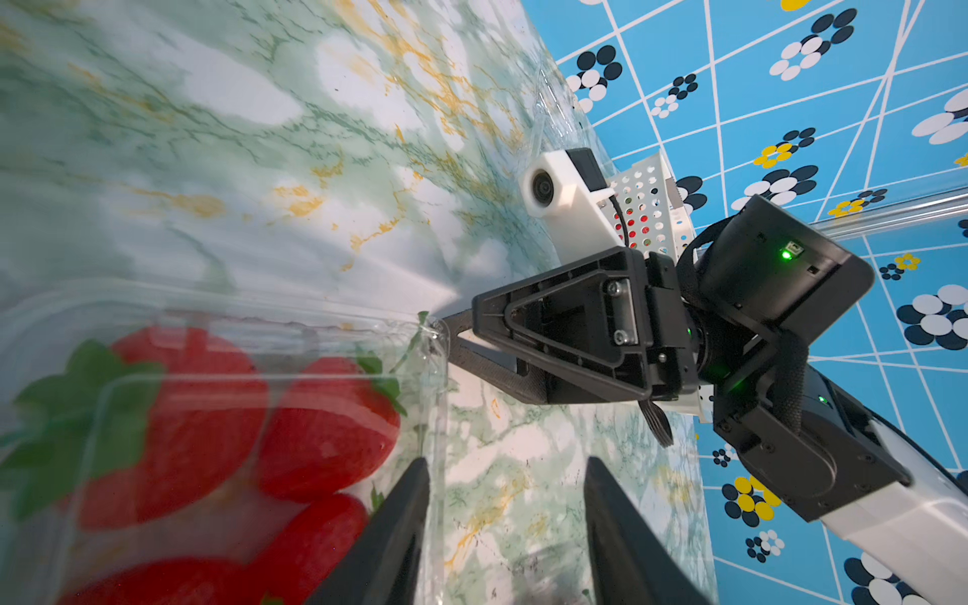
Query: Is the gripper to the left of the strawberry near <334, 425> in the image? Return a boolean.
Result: False
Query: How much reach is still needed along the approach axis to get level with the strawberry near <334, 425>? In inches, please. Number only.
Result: 1.0
